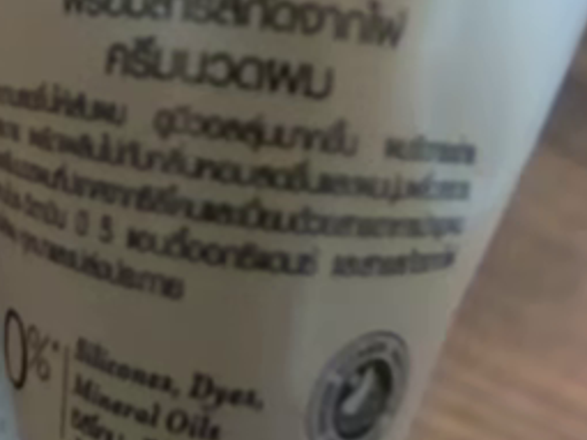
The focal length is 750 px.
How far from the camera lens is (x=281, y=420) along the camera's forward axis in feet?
0.18

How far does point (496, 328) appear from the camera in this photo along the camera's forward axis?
119mm

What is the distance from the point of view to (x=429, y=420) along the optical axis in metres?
0.12

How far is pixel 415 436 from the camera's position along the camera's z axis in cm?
12.1

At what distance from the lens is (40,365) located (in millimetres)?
59

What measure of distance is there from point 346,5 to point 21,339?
3.7cm

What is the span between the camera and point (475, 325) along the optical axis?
118 millimetres

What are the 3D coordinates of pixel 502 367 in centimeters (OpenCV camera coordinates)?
(3.1, 2.2, 12.1)

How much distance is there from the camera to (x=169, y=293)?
0.173ft

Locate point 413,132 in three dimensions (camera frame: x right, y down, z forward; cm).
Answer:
(0.8, -0.6, 5.4)

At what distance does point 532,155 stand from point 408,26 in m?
0.07

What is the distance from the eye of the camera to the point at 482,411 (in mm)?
123

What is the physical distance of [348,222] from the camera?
53 millimetres

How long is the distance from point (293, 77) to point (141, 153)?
0.01m

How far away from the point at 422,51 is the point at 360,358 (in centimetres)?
2.2

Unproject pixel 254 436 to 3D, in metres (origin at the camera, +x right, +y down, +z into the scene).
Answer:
(-0.003, 0.016, 0.055)

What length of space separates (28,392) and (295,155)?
0.03 meters
